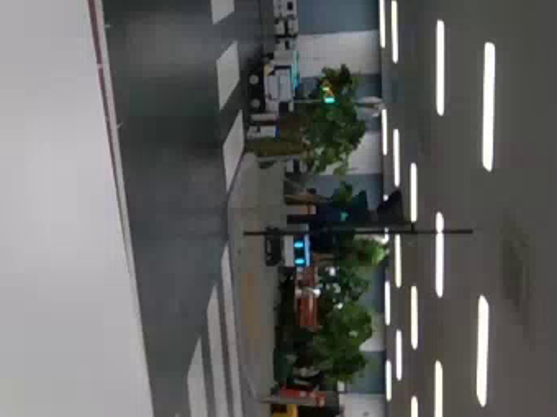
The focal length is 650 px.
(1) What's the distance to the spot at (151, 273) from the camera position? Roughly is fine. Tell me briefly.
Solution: It's about 4.0 meters away.
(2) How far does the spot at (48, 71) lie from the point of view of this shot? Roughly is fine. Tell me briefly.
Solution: Roughly 0.5 meters from the viewpoint.
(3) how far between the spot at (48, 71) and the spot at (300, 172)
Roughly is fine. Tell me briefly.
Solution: The distance is about 9.0 meters.
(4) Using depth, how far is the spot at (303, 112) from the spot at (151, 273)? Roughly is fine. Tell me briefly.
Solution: roughly 6.1 meters
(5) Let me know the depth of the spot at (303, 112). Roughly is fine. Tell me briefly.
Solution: Somewhere near 9.7 meters.
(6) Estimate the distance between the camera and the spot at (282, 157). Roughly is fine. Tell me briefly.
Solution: Somewhere near 9.2 meters.
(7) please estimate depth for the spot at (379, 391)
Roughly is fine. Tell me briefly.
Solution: Around 10.1 meters.
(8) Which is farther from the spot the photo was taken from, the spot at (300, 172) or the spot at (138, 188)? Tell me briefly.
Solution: Probably the spot at (300, 172).
